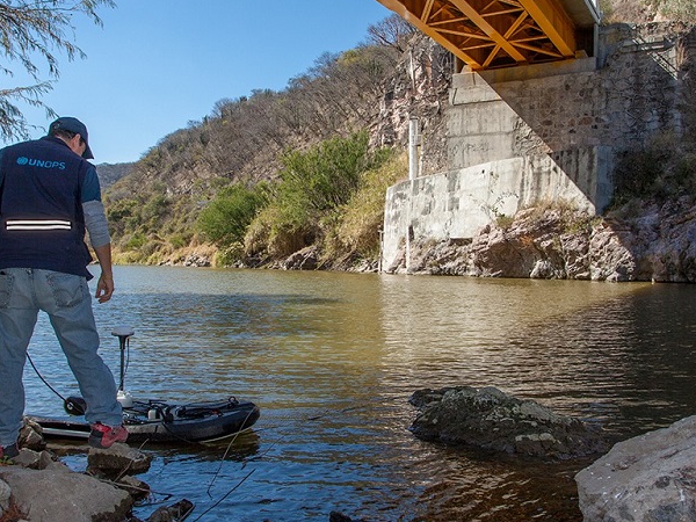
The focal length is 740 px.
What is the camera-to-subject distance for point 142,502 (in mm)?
3529

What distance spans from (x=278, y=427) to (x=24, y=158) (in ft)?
7.73

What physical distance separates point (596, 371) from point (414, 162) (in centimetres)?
2233

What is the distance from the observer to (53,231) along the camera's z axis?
3.59m

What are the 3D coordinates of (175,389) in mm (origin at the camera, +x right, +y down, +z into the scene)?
(-1417, 1054, 6133)

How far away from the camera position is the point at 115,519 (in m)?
3.12

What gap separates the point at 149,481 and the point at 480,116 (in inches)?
866

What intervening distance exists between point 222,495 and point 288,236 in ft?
117

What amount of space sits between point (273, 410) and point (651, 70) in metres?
20.6

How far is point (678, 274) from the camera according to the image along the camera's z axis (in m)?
18.8

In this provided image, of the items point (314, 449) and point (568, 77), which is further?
point (568, 77)

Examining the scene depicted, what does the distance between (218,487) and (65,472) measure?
0.85 meters

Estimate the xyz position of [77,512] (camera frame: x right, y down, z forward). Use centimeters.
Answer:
(-107, 99, 295)

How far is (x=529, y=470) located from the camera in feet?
13.3

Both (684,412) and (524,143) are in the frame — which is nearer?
(684,412)

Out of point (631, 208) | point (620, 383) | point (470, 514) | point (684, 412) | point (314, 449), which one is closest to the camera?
point (470, 514)

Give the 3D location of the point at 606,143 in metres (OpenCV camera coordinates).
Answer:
(7.83, -3.57, 22.57)

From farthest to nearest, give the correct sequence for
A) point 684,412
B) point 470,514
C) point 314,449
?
point 684,412, point 314,449, point 470,514

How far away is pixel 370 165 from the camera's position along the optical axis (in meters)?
37.6

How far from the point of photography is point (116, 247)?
3121 inches

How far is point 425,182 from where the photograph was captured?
25.7 metres

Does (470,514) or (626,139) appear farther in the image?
(626,139)

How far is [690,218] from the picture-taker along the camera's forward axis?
1936 centimetres
